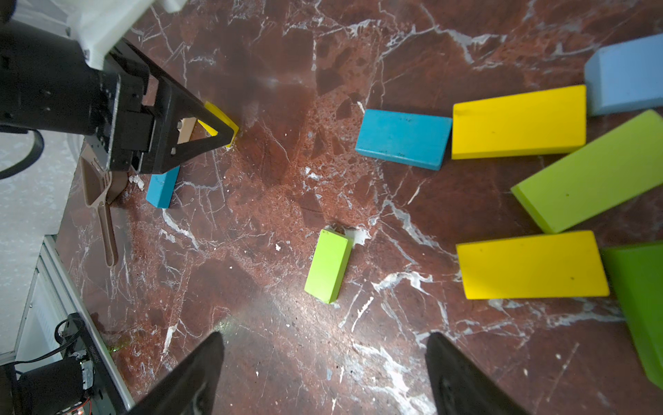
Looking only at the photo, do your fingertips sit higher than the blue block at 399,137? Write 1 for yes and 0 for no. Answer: 0.
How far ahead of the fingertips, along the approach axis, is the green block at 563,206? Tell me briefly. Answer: 1.9 inches or so.
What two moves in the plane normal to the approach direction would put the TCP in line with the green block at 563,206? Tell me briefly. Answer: Approximately 4.9 inches right and 1.3 inches up.
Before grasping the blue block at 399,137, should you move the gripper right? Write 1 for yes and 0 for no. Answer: 1
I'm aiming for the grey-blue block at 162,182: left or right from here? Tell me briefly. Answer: Going by the photo, left.
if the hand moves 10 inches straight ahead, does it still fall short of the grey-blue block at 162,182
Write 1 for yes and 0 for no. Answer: 0
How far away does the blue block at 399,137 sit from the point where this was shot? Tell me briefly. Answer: 6.4 inches from the camera.
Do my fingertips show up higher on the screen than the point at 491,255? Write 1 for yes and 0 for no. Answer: 0.
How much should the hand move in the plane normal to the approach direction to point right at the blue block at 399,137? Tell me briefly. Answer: Move the gripper 2.0 inches right and 2.2 inches up.
